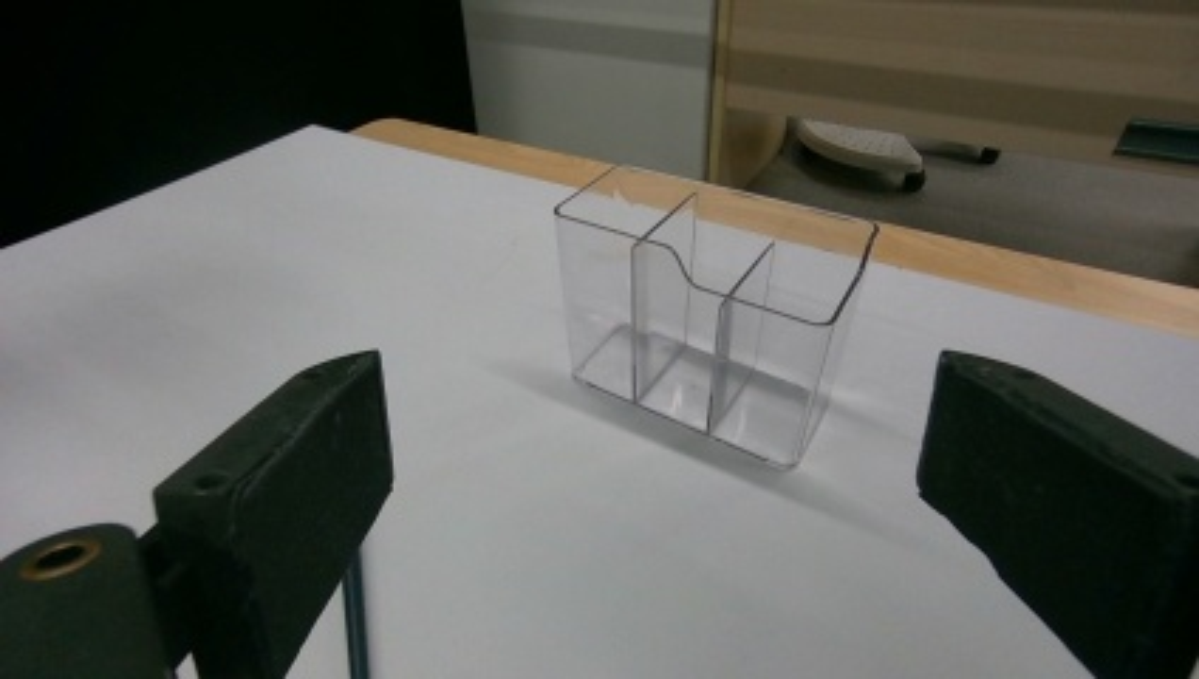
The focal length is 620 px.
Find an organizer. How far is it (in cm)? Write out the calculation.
Pixel: (714, 273)
Endpoints: (660, 415), (724, 189)
Apparent size = sqrt((724 - 660)^2 + (415 - 189)^2) = 235 px
Actual size ≈ 11.3 cm
Depth = focal length * actual size / apparent size = 620 * 11.3 / 235 = 29.8 cm
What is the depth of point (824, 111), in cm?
139.5
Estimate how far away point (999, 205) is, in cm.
166.4
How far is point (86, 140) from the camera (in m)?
1.07
